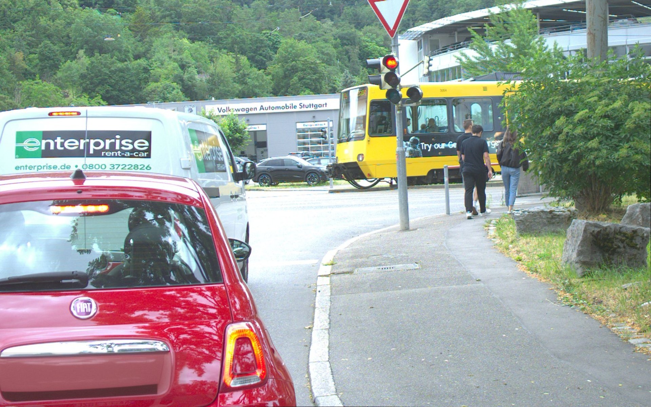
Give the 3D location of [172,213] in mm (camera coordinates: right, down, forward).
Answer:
(-600, 56, 4624)

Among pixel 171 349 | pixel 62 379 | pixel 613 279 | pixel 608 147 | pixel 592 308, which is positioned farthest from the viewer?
pixel 608 147

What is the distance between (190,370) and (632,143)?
1459cm

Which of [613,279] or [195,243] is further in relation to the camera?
[613,279]

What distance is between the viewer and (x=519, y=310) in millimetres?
10249

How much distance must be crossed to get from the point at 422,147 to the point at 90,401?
1308 inches

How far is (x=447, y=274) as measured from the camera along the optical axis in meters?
12.9

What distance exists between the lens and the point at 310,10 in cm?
3688

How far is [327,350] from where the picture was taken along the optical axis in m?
8.91

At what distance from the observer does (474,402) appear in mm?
6904

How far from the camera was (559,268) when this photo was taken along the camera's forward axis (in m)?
12.4

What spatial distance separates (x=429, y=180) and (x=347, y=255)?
2168 centimetres

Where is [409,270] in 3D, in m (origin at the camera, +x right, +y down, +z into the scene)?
(0.99, 0.81, 13.37)

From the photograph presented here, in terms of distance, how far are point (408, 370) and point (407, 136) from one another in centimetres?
2925

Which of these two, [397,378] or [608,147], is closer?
[397,378]

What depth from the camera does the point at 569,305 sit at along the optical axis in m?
10.2

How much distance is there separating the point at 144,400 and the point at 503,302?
6.82m

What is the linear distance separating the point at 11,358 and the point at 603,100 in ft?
49.4

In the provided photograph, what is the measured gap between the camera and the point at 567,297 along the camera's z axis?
1052 centimetres

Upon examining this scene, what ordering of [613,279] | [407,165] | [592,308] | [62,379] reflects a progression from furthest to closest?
[407,165]
[613,279]
[592,308]
[62,379]

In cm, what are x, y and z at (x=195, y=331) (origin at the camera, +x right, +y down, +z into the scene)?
(-47, 48, 426)

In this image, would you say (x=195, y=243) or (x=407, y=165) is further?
(x=407, y=165)

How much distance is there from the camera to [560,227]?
51.0 ft
